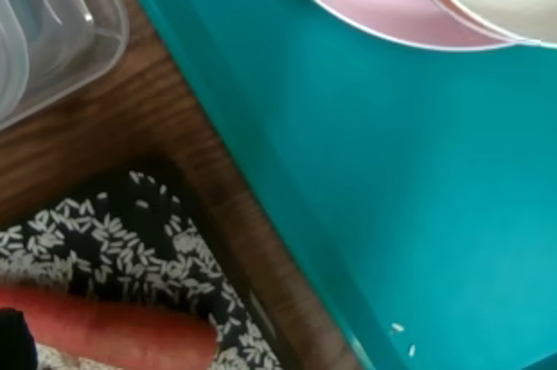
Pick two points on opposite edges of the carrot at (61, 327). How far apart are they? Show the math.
Actual size: about 2.2 cm
Edge pixels: (57, 348), (70, 294)
Size in the image = sqrt((70 - 57)^2 + (348 - 294)^2) = 56 px
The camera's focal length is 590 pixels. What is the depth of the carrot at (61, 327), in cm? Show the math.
Distance from the camera = focal length * actual size / size in the image = 590 * 2.2 / 56 = 23.2 cm
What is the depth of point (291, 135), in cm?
25.3
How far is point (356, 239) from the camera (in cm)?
26.7
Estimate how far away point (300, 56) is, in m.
0.24
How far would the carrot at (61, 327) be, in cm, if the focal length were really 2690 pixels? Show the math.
Distance from the camera = focal length * actual size / size in the image = 2690 * 2.2 / 56 = 105.7 cm
